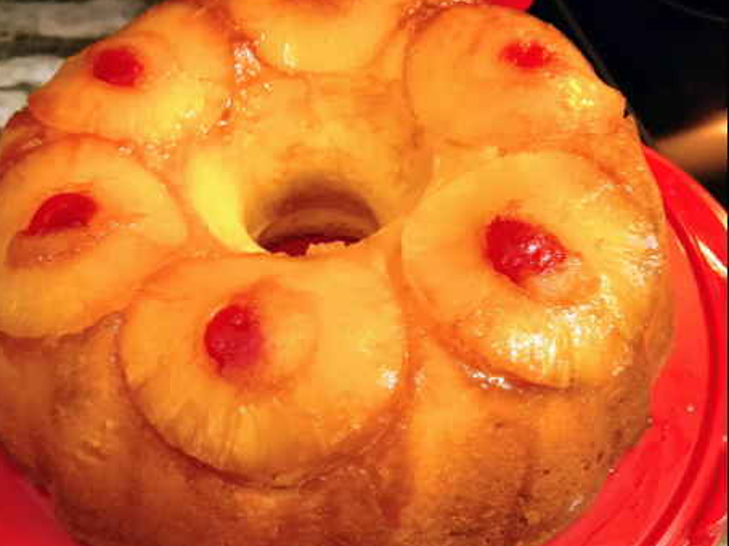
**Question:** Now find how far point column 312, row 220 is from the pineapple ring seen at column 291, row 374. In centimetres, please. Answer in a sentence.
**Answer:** I'd say 14.1 cm.

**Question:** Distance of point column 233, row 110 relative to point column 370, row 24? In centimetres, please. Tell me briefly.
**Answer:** About 6.0 cm, straight-line.

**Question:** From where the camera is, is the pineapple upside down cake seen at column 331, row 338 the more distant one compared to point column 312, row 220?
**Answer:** No.

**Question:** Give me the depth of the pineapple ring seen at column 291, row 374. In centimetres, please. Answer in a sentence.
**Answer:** It's roughly 40.6 cm from the lens.

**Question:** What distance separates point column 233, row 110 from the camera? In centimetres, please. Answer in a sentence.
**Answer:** The camera is 48.3 cm from point column 233, row 110.

